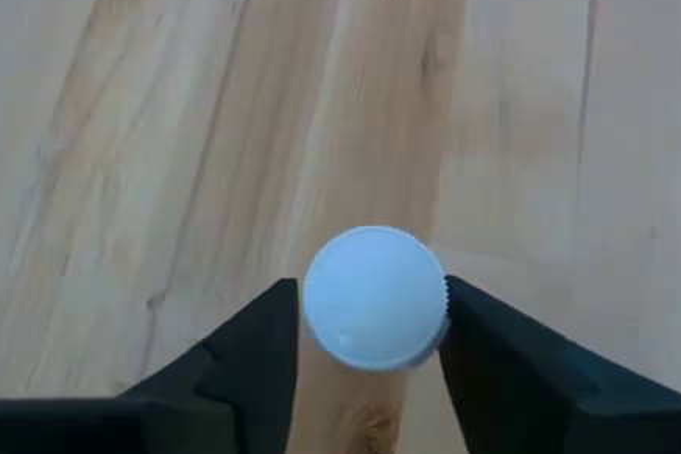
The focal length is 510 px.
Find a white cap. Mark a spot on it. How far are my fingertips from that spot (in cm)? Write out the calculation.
Where the fingertips would meet: pixel (366, 300), depth ≈ 11.0 cm
White cap: pixel (374, 280), depth ≈ 9.5 cm
Ahead = object depth − fingertip depth = 9.5 − 11.0 = -1.5 cm
Right of the fingertips ≈ 0.0 cm
Down from the fingertips ≈ -0.6 cm
Distance = √(ahead² + right² + down²) = √((-1.5)² + 0.0² + (-0.6)²) = 1.6 cm
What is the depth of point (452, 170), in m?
0.169
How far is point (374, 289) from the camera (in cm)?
9.4
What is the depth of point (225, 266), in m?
0.162
